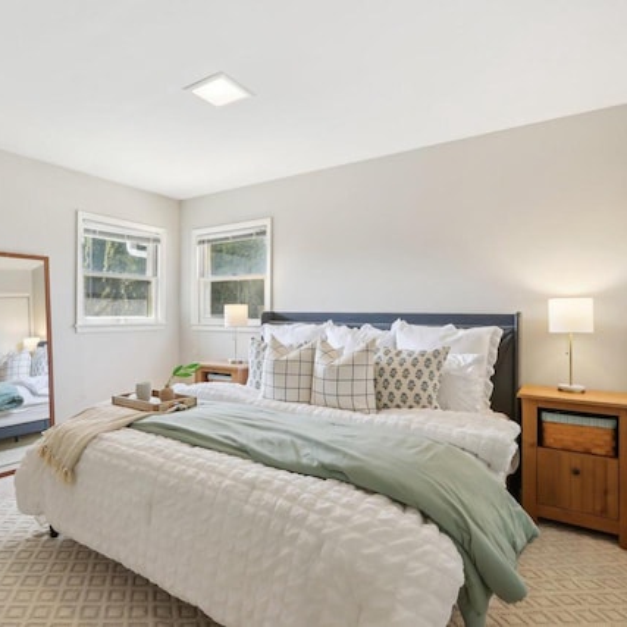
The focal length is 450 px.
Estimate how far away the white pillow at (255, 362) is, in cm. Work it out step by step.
Edge pixels: (258, 335), (252, 387)
Physical size ~ 38.9 cm
Size in pixels = sqrt((258 - 252)**2 + (387 - 335)**2) = 52 px
Distance = focal length * physical size / size in pixels = 450 * 38.9 / 52 = 336.6 cm
